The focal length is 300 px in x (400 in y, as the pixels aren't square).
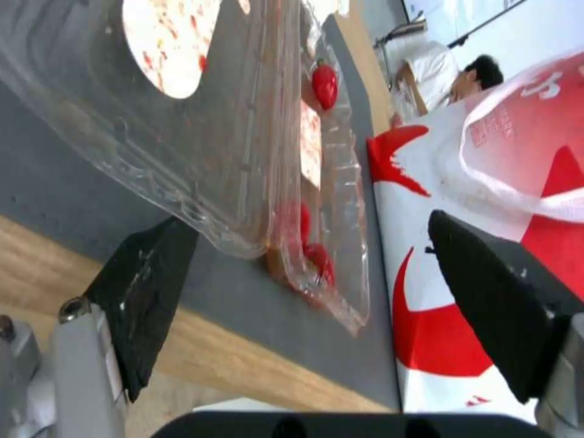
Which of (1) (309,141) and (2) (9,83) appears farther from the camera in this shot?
(1) (309,141)

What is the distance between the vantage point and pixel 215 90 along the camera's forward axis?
16.4 cm

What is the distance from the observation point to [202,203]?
0.138 m

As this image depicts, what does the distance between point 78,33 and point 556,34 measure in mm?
3231

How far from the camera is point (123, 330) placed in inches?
2.79

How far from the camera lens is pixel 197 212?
134mm

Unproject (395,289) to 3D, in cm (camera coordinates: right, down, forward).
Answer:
(11.9, 6.3, 34.0)

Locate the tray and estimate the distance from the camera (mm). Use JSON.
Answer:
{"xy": [230, 121], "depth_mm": 170}

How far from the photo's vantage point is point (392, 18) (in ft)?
8.357

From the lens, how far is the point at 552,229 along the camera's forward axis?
24.6 centimetres

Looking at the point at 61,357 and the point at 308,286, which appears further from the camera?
the point at 308,286

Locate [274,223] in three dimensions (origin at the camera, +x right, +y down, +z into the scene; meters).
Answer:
(-0.008, 0.002, 0.138)

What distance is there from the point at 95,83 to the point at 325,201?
0.161 meters

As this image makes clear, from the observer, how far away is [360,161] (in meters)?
0.395

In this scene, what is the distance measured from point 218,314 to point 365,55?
585 mm

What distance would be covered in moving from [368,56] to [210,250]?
0.613 m

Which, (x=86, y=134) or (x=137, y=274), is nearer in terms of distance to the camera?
(x=137, y=274)

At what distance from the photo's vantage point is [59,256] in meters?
0.086
